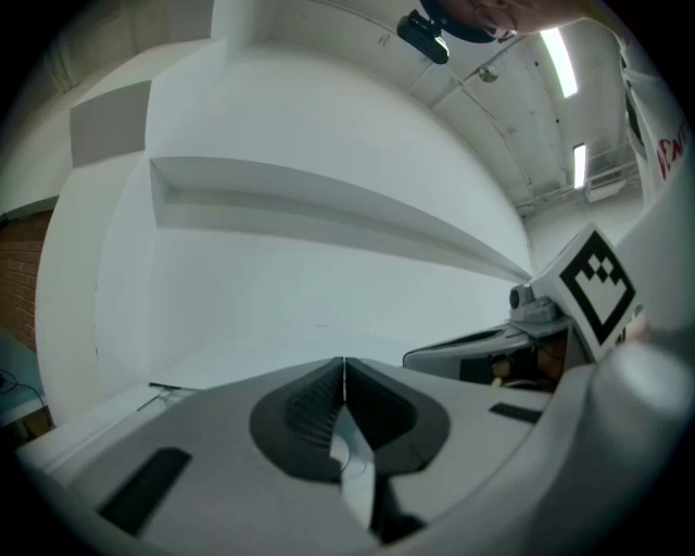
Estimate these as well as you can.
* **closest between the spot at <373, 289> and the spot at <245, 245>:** the spot at <245, 245>
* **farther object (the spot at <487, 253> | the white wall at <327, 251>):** the spot at <487, 253>
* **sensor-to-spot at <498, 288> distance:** 1.324 metres
